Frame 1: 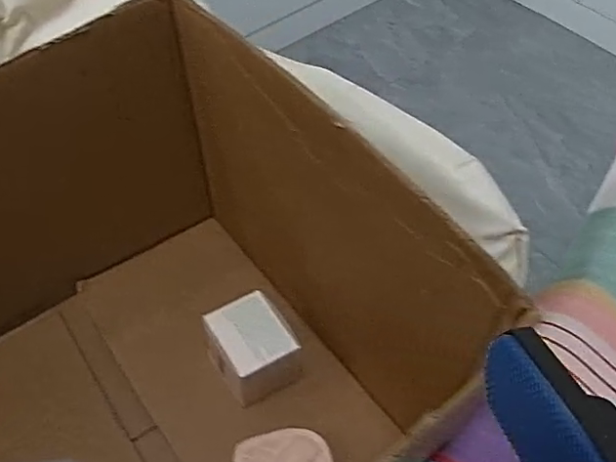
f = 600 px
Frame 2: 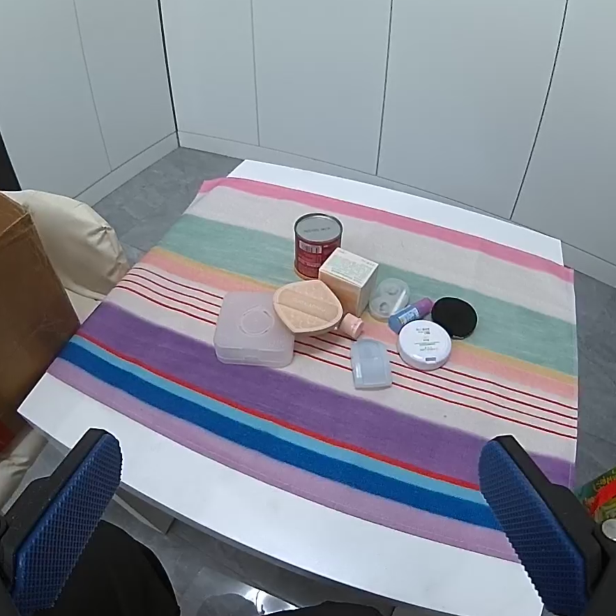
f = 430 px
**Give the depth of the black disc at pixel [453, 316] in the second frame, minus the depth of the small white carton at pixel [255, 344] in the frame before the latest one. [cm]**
10

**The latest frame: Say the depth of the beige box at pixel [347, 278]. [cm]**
44

